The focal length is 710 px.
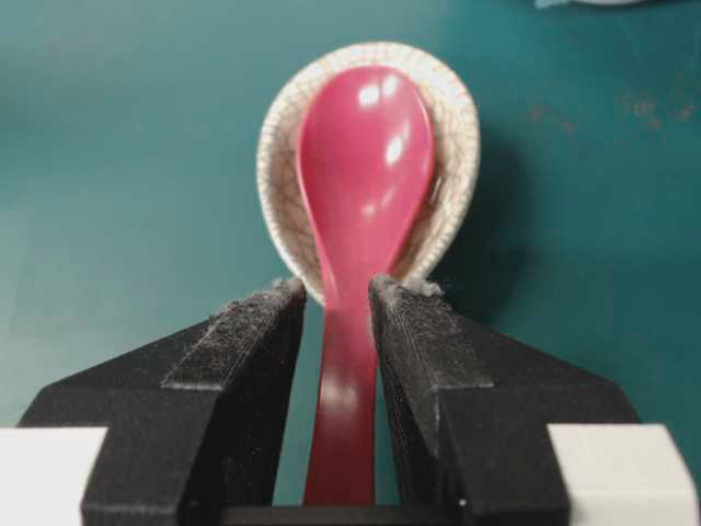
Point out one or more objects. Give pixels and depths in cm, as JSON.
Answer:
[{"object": "small crackled dish", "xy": [455, 143], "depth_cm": 18.9}]

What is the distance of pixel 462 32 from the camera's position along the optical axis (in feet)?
0.816

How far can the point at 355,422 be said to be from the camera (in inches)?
5.72

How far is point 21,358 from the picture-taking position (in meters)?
0.213

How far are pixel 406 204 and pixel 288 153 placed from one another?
39 millimetres

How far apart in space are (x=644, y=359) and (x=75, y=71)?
22.9 centimetres

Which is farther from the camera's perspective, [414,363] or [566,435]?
[414,363]

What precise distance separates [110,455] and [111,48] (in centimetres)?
24.0

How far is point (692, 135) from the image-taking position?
0.210 meters

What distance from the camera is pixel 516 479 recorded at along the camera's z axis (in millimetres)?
76

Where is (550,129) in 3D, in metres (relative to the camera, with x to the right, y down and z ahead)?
(0.063, -0.044, 0.220)

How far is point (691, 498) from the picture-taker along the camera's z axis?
0.070 meters

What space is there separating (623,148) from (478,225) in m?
0.050

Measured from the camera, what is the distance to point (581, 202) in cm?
20.6

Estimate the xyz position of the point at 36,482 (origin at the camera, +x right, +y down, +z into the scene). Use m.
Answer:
(-0.033, 0.022, 0.076)

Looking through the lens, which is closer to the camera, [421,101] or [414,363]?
[414,363]

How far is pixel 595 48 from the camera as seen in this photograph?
0.234 metres

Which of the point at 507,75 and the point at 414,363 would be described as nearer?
the point at 414,363
